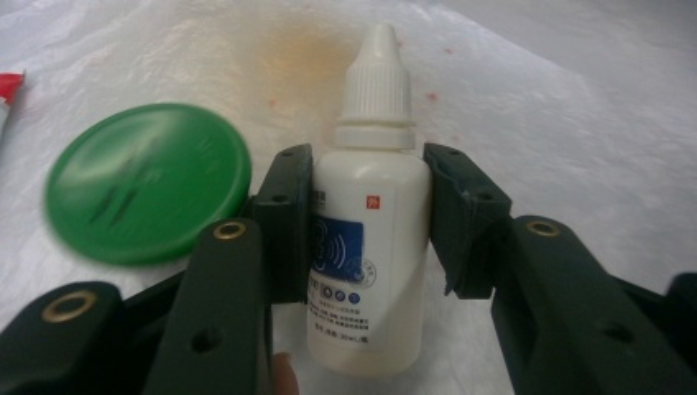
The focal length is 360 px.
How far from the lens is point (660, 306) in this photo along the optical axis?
6.2 centimetres

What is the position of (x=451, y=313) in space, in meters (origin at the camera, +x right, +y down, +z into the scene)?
(0.034, 0.038, 0.117)

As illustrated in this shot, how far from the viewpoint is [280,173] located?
8.4 centimetres

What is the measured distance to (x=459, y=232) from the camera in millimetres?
73

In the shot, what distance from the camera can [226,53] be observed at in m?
0.166

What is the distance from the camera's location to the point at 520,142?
0.522 feet

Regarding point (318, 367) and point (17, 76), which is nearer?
point (318, 367)

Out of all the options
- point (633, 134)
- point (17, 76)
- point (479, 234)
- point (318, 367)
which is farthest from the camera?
point (633, 134)

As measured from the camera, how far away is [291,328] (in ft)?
0.339

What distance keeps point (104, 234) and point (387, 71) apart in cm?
6.8

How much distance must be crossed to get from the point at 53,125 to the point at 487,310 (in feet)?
0.564

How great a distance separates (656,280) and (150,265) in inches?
6.52

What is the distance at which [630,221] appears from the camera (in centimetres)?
14.4

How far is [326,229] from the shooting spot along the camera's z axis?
0.084 meters

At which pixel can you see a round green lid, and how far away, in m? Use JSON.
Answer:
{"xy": [148, 180], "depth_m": 0.072}

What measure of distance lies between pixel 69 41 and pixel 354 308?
0.568 ft

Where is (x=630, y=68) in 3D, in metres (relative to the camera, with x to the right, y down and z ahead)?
(0.157, -0.072, 0.198)

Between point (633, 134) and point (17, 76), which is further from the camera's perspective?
point (633, 134)

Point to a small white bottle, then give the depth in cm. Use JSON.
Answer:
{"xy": [370, 247], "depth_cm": 7.9}
